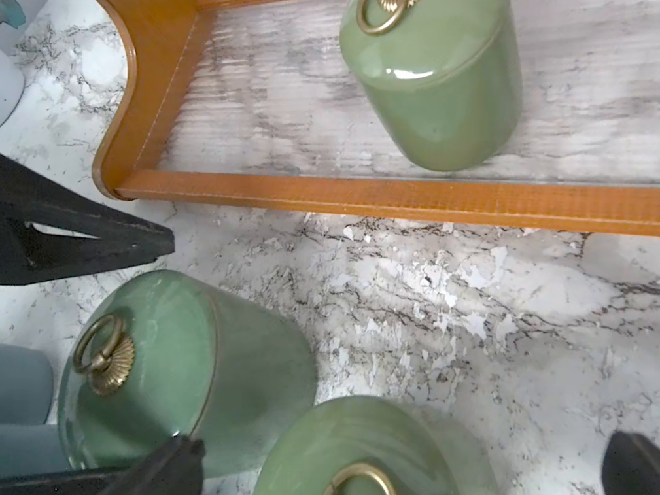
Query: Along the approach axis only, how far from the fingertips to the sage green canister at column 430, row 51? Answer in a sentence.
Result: Along the gripper's pointing direction, the sage green canister at column 430, row 51 lies ahead of the fingertips by 0.114 metres.
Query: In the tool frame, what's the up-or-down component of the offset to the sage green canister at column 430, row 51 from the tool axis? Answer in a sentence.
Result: On the wrist cam picture, the sage green canister at column 430, row 51 is away from where the fingers aim, vertically, by 0.065 metres up.
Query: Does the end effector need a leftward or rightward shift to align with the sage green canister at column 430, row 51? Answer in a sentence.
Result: From the hand's current position, the sage green canister at column 430, row 51 is to the right.
